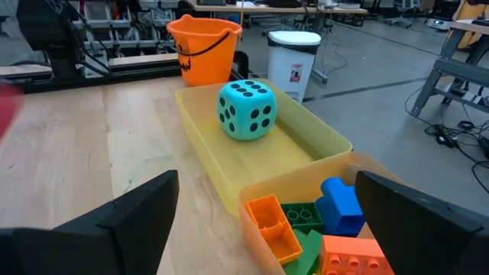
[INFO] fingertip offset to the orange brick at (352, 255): right 8.1 cm, down 11.3 cm and forward 6.7 cm
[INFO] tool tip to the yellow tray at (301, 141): 32.9 cm
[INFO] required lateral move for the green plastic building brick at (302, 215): right
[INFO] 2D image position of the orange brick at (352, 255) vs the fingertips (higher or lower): lower
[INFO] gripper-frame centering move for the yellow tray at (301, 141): right 8.5 cm and down 9.9 cm
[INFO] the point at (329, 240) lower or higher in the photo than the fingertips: lower
